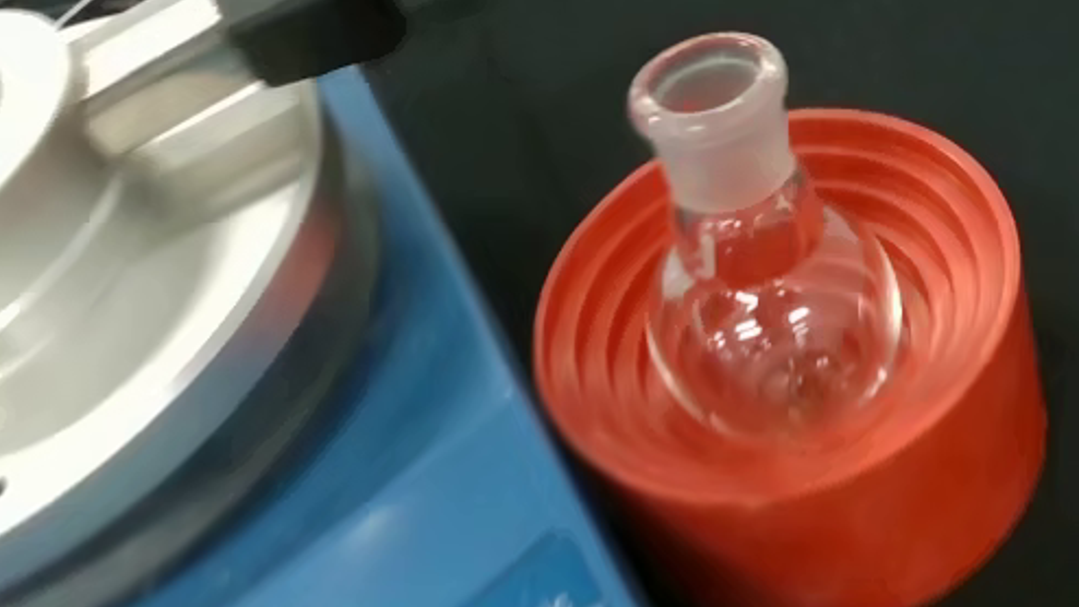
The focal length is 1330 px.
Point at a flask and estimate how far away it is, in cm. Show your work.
Pixel: (776, 311)
Edges: (751, 35), (784, 437)
Size in pixels = √((784 − 751)² + (437 − 35)²) = 403 px
Real size ≈ 7.4 cm
Depth = focal length × real size / size in pixels = 1330 × 7.4 / 403 = 24.4 cm
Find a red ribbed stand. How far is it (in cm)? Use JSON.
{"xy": [850, 529], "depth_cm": 22.9}
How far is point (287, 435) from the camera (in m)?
0.240
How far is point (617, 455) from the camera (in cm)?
24.0
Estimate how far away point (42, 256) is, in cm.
22.7
